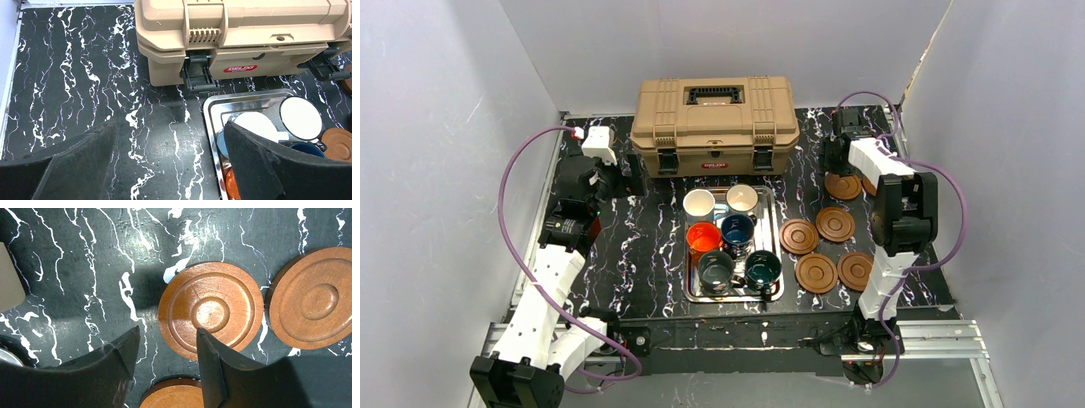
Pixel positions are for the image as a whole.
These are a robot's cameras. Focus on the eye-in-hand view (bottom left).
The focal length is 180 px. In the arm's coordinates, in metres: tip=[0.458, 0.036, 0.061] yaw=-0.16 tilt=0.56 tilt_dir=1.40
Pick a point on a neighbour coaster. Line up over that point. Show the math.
Neighbour coaster: at (318, 302)
Spot straight below the gripper: (168, 316)
Offset right in the image ≈ 0.161 m
Offset up in the image ≈ 0.011 m
Image right, in the arm's axes = (cos(yaw), sin(yaw)) = (cos(-0.16), sin(-0.16)) = (0.987, -0.159)
Image up, in the arm's axes = (-sin(yaw), cos(yaw)) = (0.159, 0.987)
Move = offset right × image right + offset up × image up = 0.161 × (0.987, -0.159) + 0.011 × (0.159, 0.987) = (0.161, -0.015) m
Target = tip + move = (0.458, 0.036) + (0.161, -0.015) = (0.619, 0.021) m
Length of the move = √(0.161² + (-0.015)²) = 0.162 m
Lined up already (within 0.02 m)? 0.162 ≥ 0.02, so no
